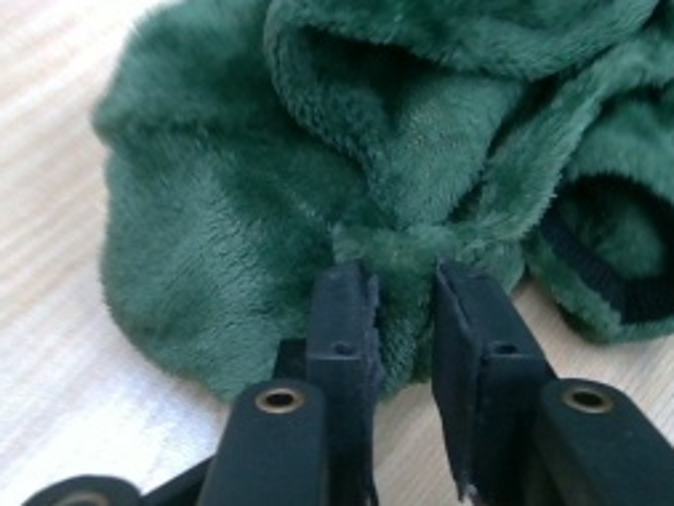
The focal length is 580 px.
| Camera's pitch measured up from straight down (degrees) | 25 |
